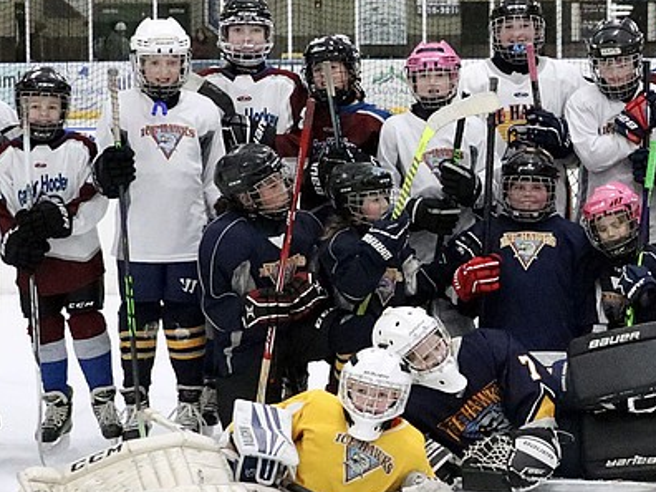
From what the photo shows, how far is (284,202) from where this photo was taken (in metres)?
4.80

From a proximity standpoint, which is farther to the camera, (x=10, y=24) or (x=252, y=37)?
(x=10, y=24)

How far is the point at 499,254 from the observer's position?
474 cm

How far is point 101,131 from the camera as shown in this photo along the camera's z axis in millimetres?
5085

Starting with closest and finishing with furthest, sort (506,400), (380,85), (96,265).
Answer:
(506,400) → (96,265) → (380,85)

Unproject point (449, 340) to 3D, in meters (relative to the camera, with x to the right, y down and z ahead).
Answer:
(0.28, 0.22, 4.32)

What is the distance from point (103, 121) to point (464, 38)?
528 cm

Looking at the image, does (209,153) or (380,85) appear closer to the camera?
(209,153)

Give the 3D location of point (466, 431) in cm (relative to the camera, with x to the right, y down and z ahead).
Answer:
(32, 43, 433)

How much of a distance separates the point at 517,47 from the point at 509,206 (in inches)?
26.6

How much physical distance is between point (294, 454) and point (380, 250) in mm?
1071

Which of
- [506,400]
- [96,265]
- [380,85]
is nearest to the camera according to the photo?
[506,400]

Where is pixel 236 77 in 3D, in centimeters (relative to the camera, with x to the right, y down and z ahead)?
(-26, -49, 554)

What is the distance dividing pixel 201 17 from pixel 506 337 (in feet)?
21.1

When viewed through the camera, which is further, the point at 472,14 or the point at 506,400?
the point at 472,14

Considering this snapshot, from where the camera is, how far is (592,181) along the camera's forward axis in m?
5.17

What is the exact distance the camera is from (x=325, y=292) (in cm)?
480

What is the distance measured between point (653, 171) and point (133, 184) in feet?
4.55

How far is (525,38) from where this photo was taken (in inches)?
207

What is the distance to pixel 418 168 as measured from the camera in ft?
16.7

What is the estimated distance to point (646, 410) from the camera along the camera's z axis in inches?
172

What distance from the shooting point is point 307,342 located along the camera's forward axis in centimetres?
482

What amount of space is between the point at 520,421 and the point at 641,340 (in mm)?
356
